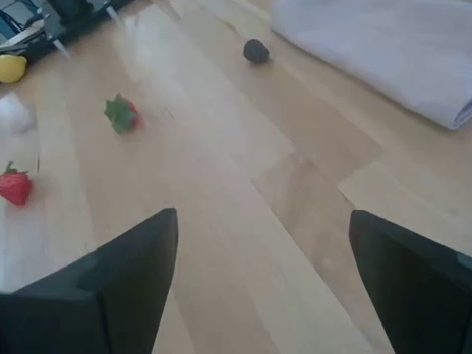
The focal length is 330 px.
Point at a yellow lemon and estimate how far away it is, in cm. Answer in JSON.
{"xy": [7, 65], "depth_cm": 53.9}
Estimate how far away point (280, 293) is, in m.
0.212
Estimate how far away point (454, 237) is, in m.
0.196
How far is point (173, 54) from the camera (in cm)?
43.8
